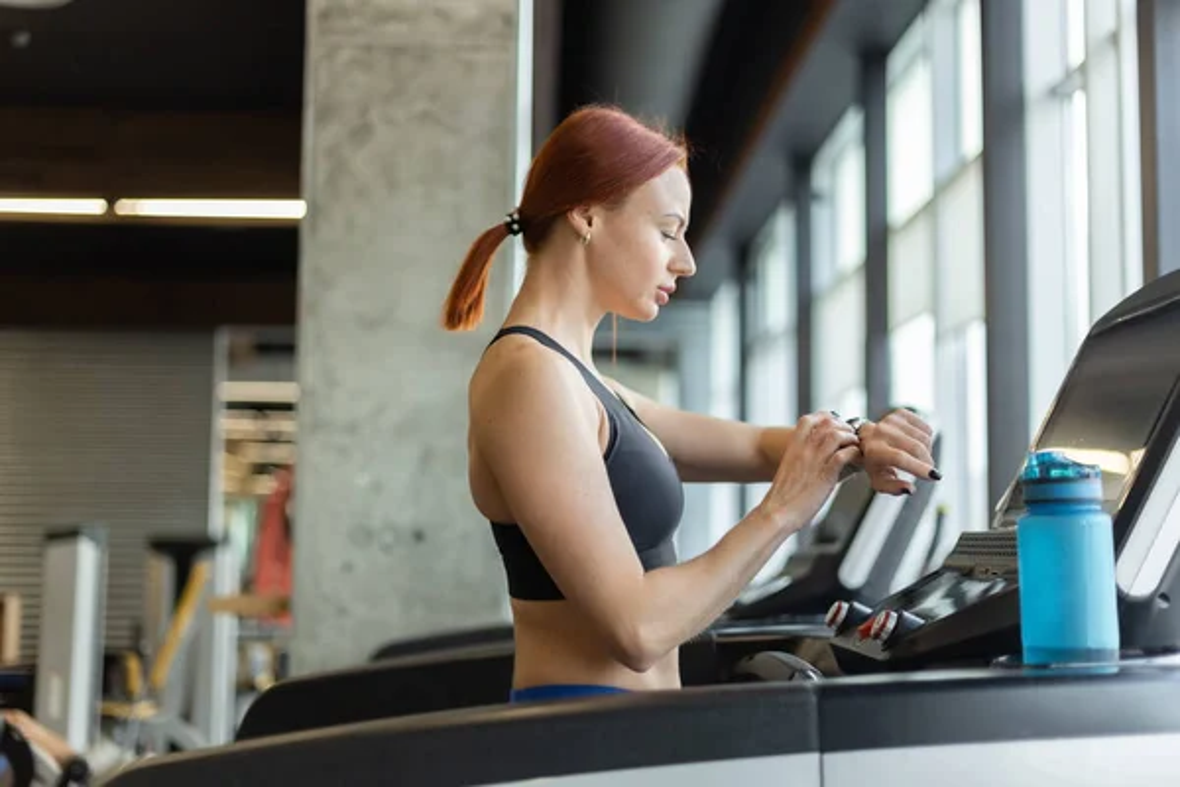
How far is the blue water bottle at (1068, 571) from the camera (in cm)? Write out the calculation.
Edge pixels: (1060, 451), (1070, 664)
Actual span ≈ 18.0 cm
Apparent span = sqrt((1070 - 1060)^2 + (664 - 451)^2) = 213 px
Focal length ≈ 1580 px
Distance from the camera = focal length * actual span / apparent span = 1580 * 18.0 / 213 = 133.5 cm
